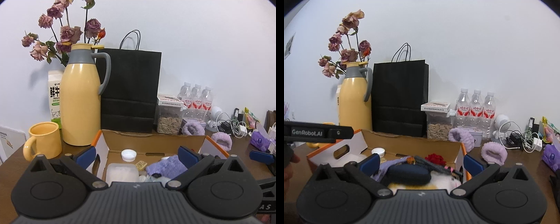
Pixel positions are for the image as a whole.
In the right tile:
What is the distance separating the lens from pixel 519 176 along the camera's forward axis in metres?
0.068

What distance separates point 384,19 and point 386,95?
1.595 ft

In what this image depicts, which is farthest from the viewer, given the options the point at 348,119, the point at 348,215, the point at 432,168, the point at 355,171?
the point at 348,119

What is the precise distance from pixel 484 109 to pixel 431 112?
24.7 centimetres

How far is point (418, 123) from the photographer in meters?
0.521

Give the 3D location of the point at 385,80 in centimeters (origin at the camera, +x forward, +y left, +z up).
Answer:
(52.7, 16.3, 19.1)

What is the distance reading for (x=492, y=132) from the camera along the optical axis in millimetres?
554

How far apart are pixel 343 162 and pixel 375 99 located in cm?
36.9

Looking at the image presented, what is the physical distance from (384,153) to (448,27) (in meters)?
0.630

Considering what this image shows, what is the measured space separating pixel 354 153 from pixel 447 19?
28.23 inches

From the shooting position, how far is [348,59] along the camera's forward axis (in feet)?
1.398

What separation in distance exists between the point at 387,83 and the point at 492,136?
1.811 feet

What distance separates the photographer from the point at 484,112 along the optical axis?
0.520 meters

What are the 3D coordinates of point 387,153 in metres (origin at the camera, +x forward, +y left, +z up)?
(0.388, 0.111, -0.094)

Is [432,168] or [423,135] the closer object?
[432,168]

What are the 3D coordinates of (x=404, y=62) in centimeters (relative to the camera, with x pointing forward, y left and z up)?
(48.5, 7.5, 25.8)

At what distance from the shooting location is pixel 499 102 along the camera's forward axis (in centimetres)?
53.6

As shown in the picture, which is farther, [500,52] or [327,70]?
[500,52]

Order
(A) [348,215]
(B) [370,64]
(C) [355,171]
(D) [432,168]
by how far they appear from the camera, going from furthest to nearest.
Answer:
(B) [370,64]
(D) [432,168]
(C) [355,171]
(A) [348,215]

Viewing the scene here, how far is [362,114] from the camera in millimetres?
439

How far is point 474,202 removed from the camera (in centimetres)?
4.6

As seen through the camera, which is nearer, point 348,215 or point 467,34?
point 348,215

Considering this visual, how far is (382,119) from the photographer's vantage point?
0.559 m
